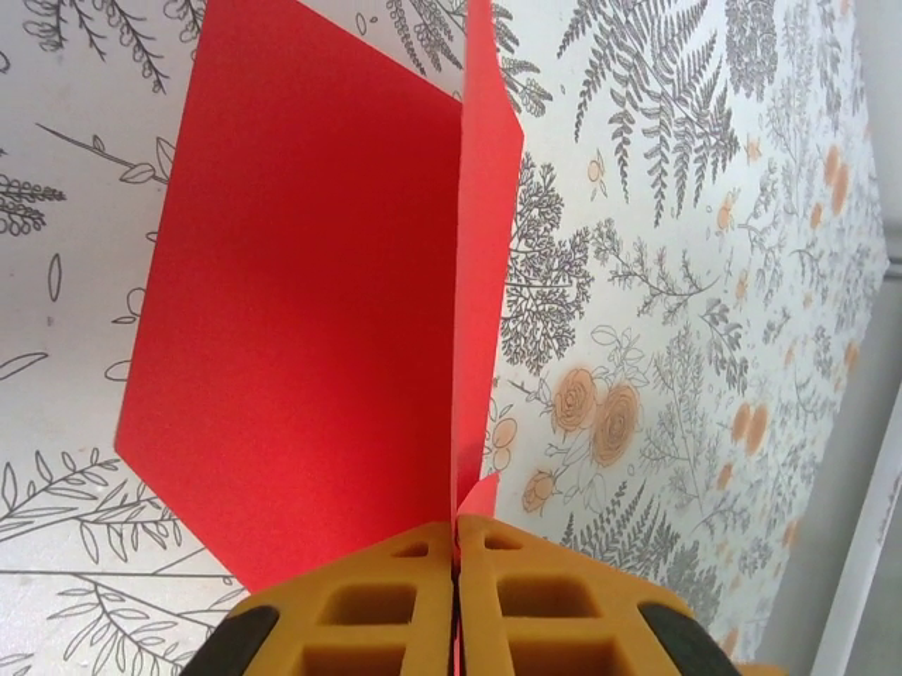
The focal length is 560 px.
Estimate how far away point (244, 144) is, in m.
0.117
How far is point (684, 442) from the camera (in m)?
0.317
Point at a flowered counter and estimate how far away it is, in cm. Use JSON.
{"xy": [677, 282], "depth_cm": 27.0}
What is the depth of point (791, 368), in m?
0.437
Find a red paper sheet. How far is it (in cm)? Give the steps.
Location: (310, 282)
Opposite edges: (148, 292), (451, 300)
Size in pixels = √((451 − 148)² + (300 − 292)²) = 303 px
Actual size ≈ 7.6 cm
Depth = focal length × actual size / size in pixels = 560 × 7.6 / 303 = 14.0 cm
